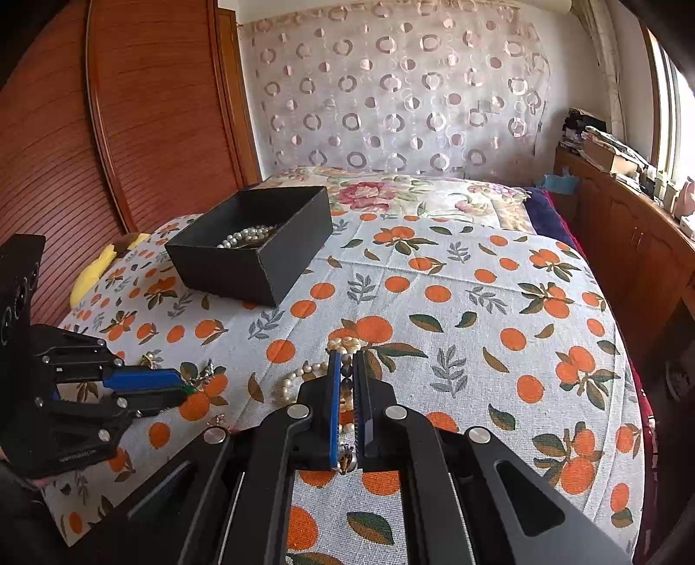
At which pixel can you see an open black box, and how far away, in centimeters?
(243, 274), 19.9 centimeters

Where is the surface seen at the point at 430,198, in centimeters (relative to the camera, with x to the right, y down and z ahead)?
(34.7, -39.2, 102.0)

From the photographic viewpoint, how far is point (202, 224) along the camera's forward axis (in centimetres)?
25.7

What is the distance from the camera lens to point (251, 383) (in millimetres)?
162

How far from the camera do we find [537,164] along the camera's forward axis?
1.464 meters

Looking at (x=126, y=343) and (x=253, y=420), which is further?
(x=126, y=343)

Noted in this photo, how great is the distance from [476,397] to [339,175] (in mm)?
1379

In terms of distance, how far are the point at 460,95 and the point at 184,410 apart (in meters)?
2.131

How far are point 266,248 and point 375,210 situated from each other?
856mm

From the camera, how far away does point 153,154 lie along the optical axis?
0.730 metres

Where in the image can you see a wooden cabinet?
[629,244]

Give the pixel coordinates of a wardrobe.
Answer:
(130,129)

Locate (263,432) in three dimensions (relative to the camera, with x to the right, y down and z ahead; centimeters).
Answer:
(-2.4, 4.0, 6.7)

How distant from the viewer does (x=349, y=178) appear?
1285 mm

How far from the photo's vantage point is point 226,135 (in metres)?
1.090

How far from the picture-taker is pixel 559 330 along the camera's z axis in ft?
0.526

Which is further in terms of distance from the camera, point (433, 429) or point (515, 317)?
point (515, 317)

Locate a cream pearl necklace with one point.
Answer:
(299, 375)

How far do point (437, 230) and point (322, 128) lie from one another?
2.020 metres

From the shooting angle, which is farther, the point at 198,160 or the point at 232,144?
the point at 232,144

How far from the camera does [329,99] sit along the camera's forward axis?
5.454 feet
